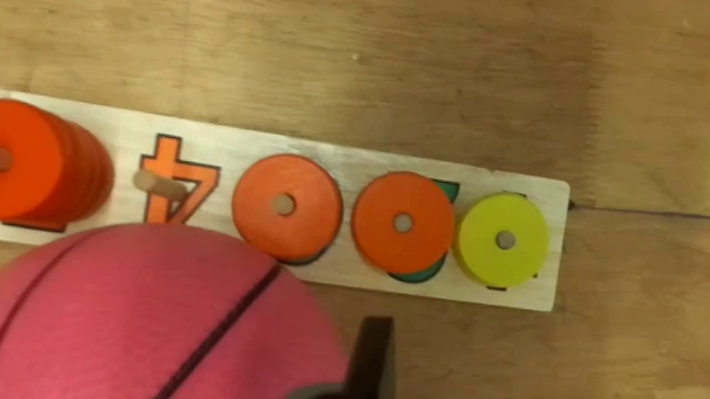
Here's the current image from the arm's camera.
Checking: how far is the peg board at x=409, y=232 from my camera right now? Answer: 24 cm
Checking: how far is the surface at x=418, y=155 from my camera right now? Answer: 27 cm
Checking: how far is the surface at x=440, y=367 from my camera right now? Answer: 27 cm
Checking: how far is the surface at x=648, y=287 from my camera right now? Answer: 27 cm
Checking: how far is the surface at x=704, y=12 from my camera right now? Answer: 28 cm
Checking: how far is the surface at x=493, y=85 from my camera right now? Answer: 28 cm
What's the camera depth reading for the surface at x=505, y=135? Answer: 27 cm
